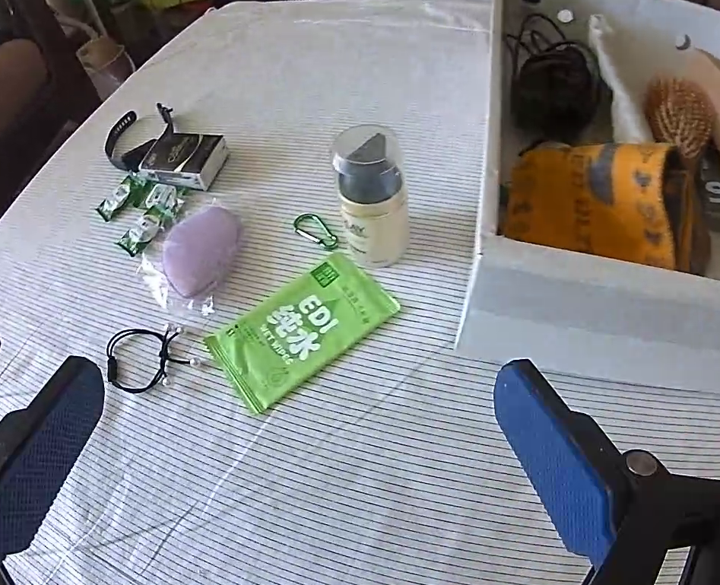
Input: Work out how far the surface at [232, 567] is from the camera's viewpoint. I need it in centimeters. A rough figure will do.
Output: 24 centimeters
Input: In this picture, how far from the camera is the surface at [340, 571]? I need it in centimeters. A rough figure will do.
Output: 23 centimeters
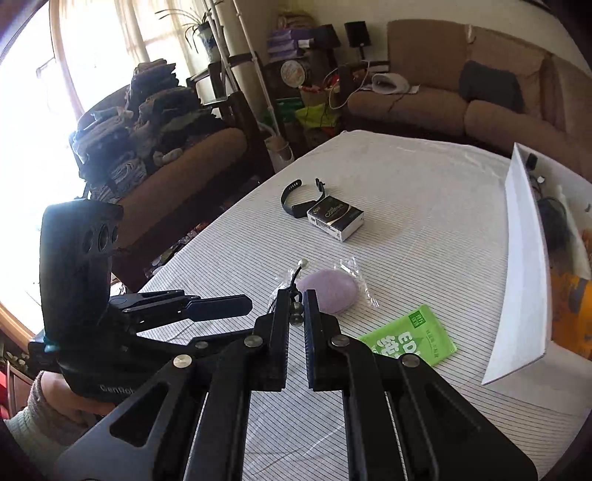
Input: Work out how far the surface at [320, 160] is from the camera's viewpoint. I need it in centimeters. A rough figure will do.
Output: 53 centimeters
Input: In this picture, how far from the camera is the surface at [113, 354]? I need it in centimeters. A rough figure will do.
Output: 8 centimeters
